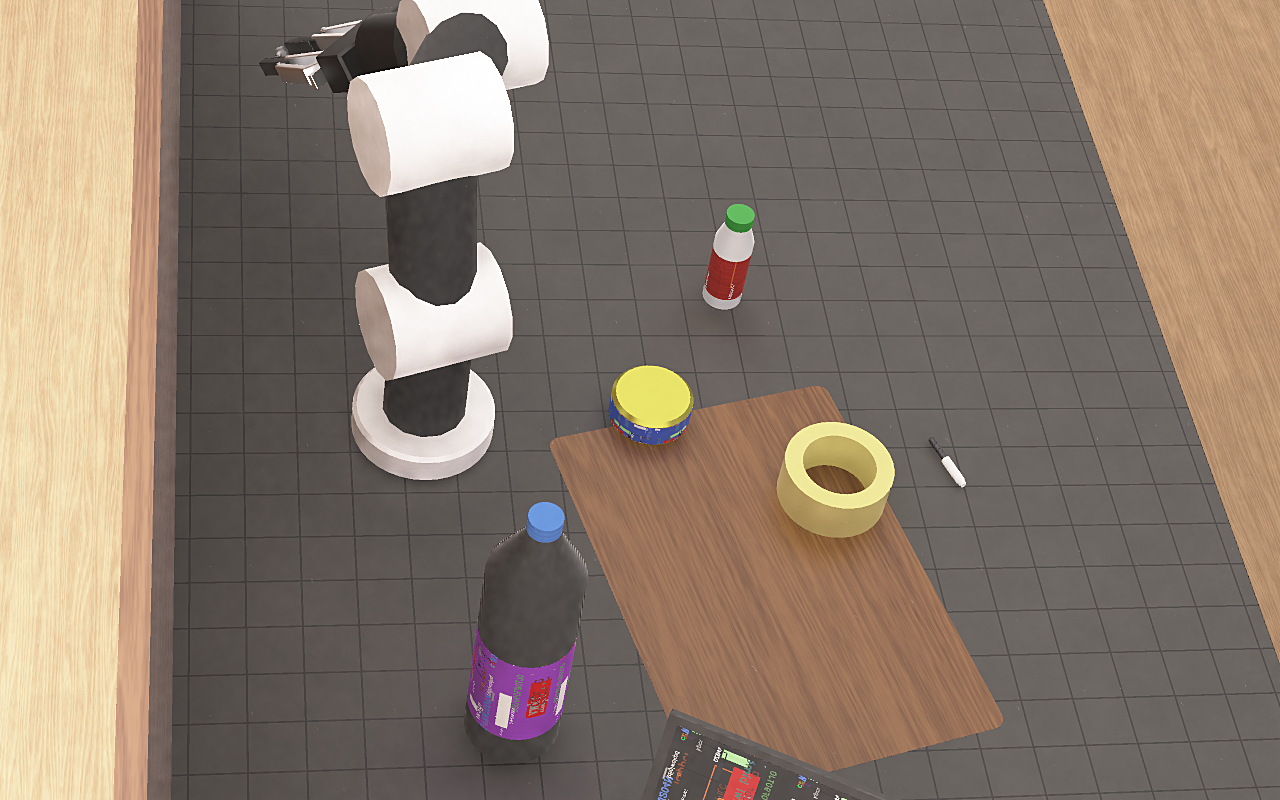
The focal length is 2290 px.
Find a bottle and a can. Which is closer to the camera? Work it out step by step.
Bottle: pixel (525, 639), depth ≈ 193.6 cm
Can: pixel (650, 405), depth ≈ 234.1 cm
Depths: 193.6 < 234.1
Closer: bottle
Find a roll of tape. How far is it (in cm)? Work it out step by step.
Location: (826, 504)
Opposite edges: (819, 534), (851, 425)
Size in pixels = √((851 − 819)² + (534 − 425)²) = 114 px
Actual size ≈ 12.1 cm
Depth = focal length × actual size ÷ size in pixels = 2290 × 12.1 ÷ 114 = 243.1 cm
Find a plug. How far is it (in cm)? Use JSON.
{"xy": [948, 463], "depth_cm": 237.9}
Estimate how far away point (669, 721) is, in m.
1.914
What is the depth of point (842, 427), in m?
2.339
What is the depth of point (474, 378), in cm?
233.3
